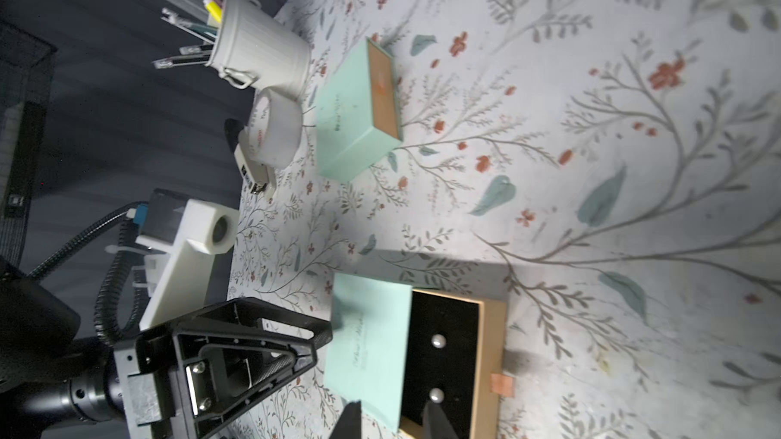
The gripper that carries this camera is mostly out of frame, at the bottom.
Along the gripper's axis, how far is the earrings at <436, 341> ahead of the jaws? 3.2 in.
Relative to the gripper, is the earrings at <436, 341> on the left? No.
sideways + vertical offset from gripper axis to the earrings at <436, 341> Right 1.0 in / down 1.7 in.
